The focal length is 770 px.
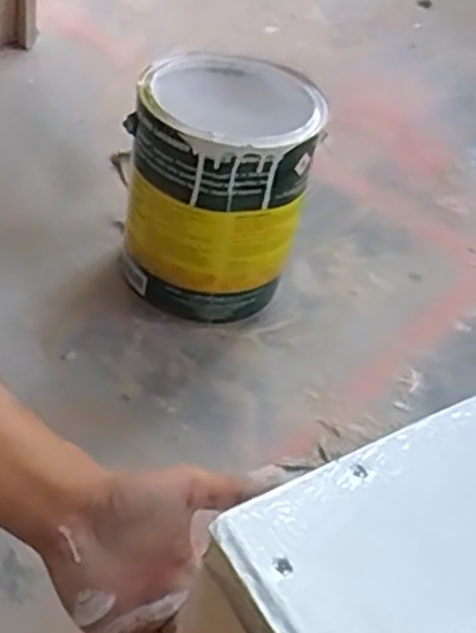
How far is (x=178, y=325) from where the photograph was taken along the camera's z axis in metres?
0.728

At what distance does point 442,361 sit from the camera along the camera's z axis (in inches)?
29.81

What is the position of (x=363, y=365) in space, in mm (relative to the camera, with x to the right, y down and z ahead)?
(115, 44, 738)

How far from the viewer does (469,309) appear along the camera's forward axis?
81.2cm

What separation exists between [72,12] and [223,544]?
3.442 feet

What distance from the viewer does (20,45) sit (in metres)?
1.067

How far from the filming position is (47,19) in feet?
3.658

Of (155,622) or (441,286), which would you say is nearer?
(155,622)

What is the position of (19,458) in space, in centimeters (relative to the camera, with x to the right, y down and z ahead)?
(-11.8, 7.6, 41.4)

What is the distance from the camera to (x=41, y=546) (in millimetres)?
431

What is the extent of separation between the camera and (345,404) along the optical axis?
2.288ft

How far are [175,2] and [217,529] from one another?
1.143m

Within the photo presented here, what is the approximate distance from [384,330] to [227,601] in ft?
1.534

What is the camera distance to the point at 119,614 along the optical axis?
1.462 feet

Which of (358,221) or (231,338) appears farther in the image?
(358,221)

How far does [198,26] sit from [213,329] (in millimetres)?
738

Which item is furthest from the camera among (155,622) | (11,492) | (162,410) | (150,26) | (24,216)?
(150,26)

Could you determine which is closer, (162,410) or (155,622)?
(155,622)

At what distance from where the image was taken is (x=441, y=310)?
80.4cm

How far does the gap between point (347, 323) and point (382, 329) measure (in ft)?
0.111

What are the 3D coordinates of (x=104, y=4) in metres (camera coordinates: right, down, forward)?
(-0.215, -0.506, 1.202)

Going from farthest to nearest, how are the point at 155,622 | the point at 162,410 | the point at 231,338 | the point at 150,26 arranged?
the point at 150,26
the point at 231,338
the point at 162,410
the point at 155,622

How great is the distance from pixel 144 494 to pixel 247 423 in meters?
0.249
